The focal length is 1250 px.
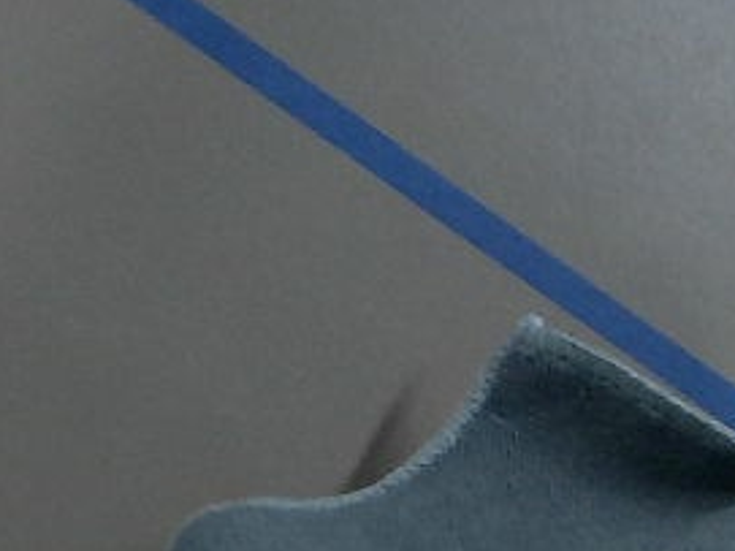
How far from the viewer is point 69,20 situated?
11.95 inches

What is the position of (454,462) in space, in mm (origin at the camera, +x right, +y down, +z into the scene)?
(19, 41, 271)

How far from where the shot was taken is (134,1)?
0.305 meters

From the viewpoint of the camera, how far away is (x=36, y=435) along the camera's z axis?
29.4 cm

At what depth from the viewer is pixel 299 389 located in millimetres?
303

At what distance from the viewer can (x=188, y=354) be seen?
30.0cm

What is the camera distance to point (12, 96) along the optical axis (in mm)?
300

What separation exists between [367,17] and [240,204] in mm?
57

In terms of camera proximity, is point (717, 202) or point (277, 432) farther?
point (717, 202)

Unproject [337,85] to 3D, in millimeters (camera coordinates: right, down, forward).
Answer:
(-7, -47, 310)

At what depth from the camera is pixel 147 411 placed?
297 millimetres

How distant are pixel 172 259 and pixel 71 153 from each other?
0.111 feet

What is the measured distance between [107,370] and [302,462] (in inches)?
1.98

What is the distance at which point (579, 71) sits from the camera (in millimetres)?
319

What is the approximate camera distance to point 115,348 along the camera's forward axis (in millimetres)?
298

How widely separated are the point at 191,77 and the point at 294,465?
0.316ft

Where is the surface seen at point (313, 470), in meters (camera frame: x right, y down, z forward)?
(-0.013, 0.047, 0.301)

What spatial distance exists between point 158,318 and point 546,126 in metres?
0.107

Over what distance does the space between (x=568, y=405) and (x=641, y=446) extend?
0.022m
